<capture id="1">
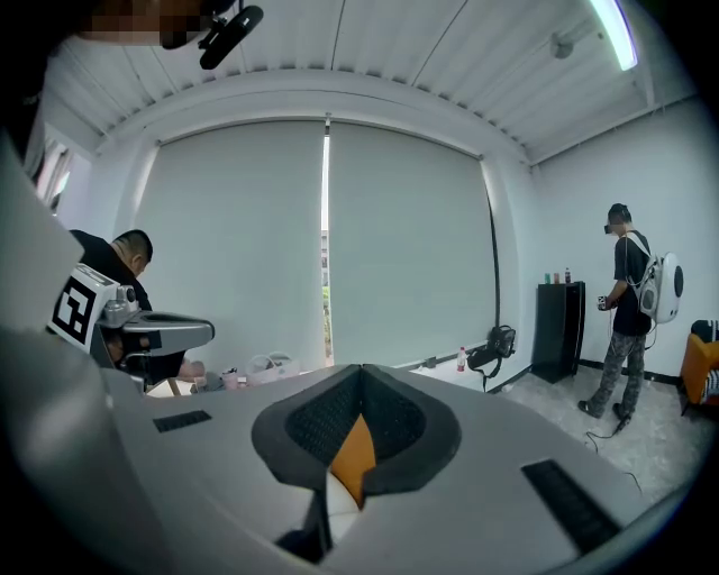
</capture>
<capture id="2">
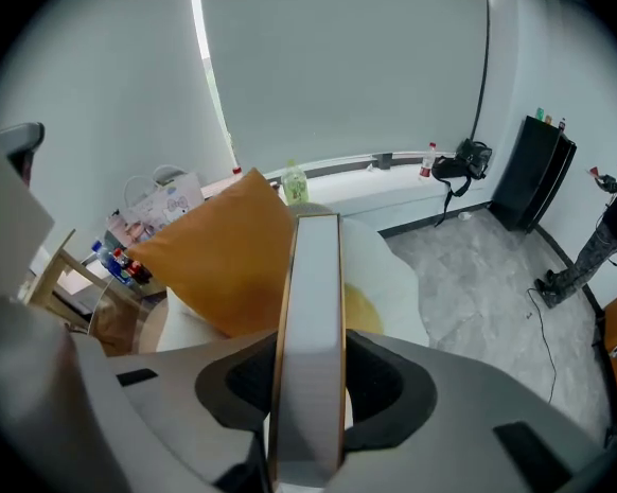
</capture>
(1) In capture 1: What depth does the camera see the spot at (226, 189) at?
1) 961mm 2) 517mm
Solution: 1)
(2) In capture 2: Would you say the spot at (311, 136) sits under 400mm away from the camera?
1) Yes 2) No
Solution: 2)
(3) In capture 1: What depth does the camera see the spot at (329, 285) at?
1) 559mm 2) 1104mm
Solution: 2)
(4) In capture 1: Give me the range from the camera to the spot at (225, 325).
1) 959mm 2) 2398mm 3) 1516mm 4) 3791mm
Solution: 1)
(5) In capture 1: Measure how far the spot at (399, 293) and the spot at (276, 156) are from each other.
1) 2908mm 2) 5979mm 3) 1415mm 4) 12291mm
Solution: 3)
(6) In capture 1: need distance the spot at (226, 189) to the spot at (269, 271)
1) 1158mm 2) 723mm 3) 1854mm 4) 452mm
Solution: 2)
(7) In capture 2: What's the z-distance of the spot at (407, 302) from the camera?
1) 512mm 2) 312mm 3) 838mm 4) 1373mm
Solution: 1)
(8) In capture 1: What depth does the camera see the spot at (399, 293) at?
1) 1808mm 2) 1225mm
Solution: 2)
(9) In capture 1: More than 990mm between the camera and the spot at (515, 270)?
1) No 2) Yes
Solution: 2)
